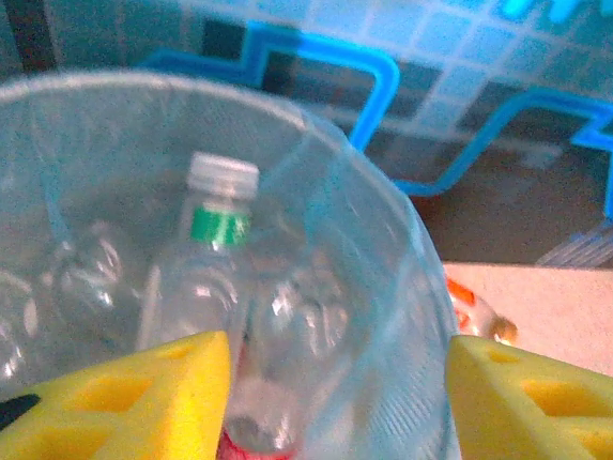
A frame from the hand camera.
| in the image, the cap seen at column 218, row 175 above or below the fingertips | Above |
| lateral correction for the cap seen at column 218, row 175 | Left |
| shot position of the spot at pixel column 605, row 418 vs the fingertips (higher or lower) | Lower |
